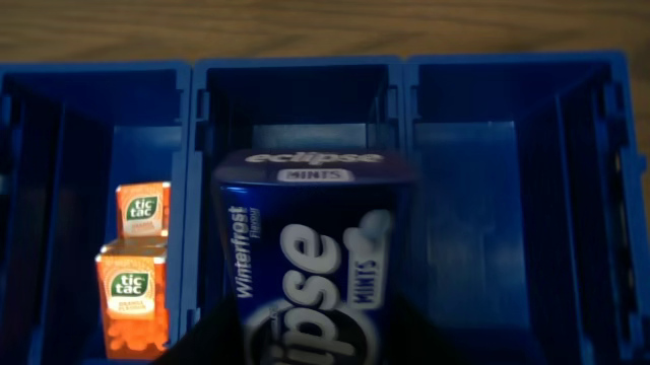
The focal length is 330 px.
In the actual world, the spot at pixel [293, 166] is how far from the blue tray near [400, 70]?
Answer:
110 millimeters
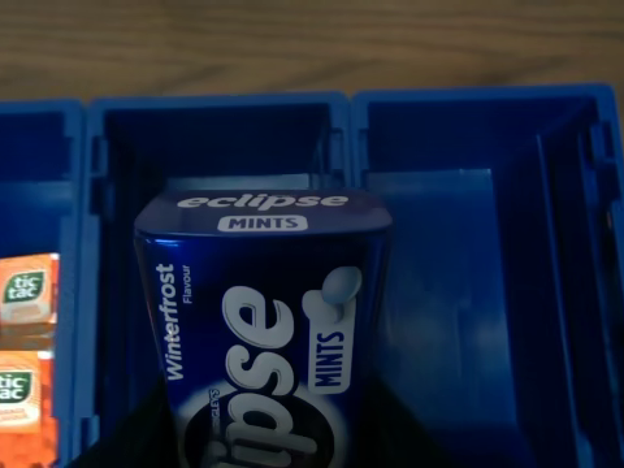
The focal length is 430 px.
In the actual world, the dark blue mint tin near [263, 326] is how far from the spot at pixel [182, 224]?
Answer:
20 millimeters
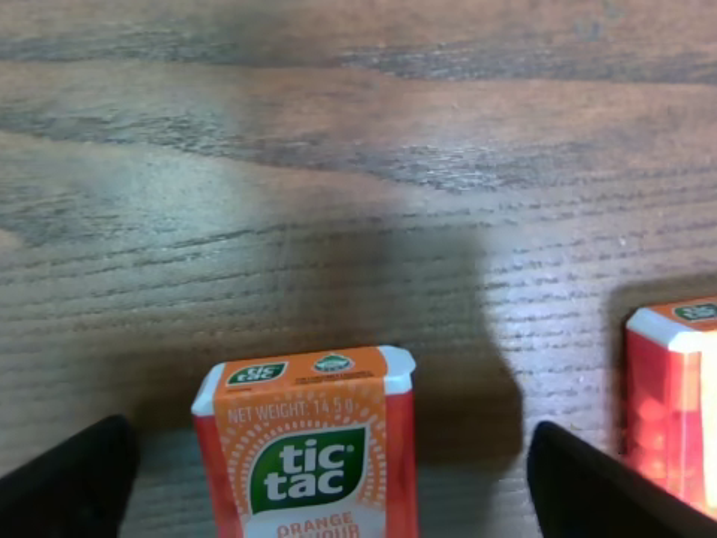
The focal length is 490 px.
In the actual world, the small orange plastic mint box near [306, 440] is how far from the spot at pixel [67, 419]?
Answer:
51 millimeters
